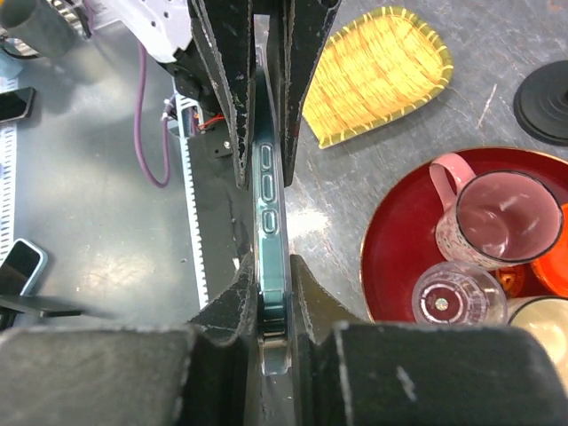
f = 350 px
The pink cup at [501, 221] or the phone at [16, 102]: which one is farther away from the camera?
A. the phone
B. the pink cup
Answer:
A
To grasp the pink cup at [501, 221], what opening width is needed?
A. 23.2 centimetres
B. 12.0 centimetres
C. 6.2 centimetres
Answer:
B
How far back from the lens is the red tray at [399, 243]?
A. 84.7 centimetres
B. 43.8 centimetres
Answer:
B
